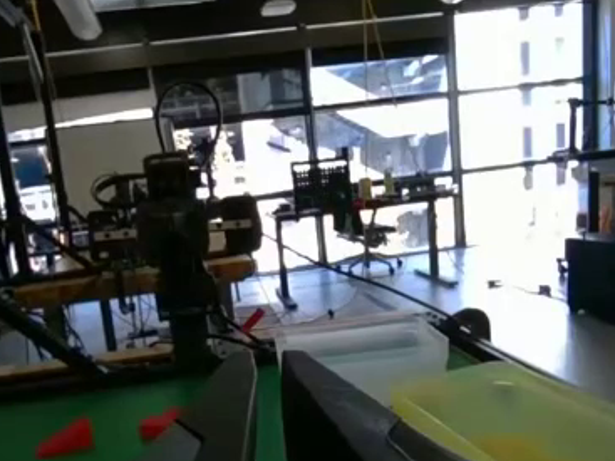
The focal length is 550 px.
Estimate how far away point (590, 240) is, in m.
3.267
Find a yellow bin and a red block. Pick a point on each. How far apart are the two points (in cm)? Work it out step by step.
Yellow bin: at (510, 418), depth ≈ 50.3 cm
Red block: at (71, 441), depth ≈ 58.5 cm
Offset in the image plane ≈ 43.3 cm
Depth offset = 58.5 − 50.3 = 8.2 cm
Straight-line distance = √(offset in the image plane² + depth offset²) = √(43.3² + 8.2²) = 44.1 cm
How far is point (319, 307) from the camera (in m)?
3.789
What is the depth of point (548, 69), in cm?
457.9
